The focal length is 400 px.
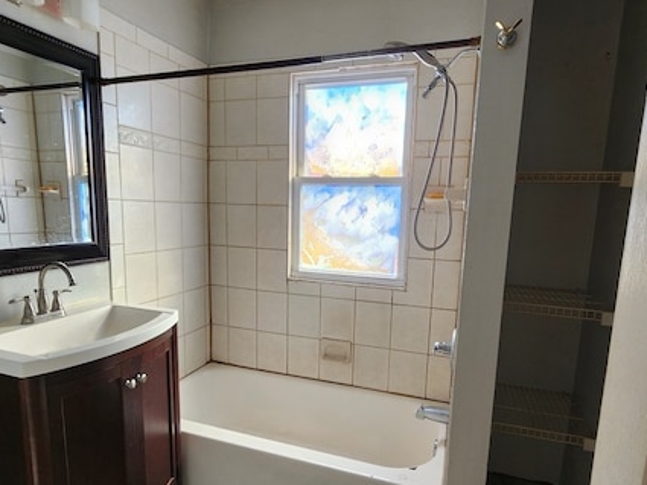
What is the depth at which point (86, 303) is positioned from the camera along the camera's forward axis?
1.74m

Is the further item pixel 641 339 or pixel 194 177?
pixel 194 177

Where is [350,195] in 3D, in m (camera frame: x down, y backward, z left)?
(-0.26, -2.28, -0.16)

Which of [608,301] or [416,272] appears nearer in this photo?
[608,301]

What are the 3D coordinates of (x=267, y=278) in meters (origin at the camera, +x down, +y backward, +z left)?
(0.23, -2.42, 0.34)

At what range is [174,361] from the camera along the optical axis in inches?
63.1

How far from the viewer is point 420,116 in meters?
2.07

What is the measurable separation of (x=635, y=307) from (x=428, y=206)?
1546mm

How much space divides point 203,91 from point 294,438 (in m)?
2.09

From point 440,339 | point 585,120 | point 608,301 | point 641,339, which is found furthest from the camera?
point 440,339

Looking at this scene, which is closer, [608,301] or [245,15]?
[608,301]

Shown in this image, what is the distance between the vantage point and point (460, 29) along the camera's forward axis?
78.5 inches

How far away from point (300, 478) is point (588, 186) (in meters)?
1.71

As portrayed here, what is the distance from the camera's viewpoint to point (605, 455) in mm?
556

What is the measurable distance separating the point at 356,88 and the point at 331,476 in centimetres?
189

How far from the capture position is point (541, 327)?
5.98ft

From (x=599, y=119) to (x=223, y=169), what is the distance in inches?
75.4

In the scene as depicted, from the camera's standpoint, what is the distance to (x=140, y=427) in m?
1.40

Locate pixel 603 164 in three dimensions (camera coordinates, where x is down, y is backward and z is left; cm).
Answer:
(-32, -172, -119)

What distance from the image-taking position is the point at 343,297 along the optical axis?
2.27 metres

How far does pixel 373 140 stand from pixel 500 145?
1.14 m

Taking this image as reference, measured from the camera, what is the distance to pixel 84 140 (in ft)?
5.72

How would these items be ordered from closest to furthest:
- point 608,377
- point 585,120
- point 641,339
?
1. point 641,339
2. point 608,377
3. point 585,120
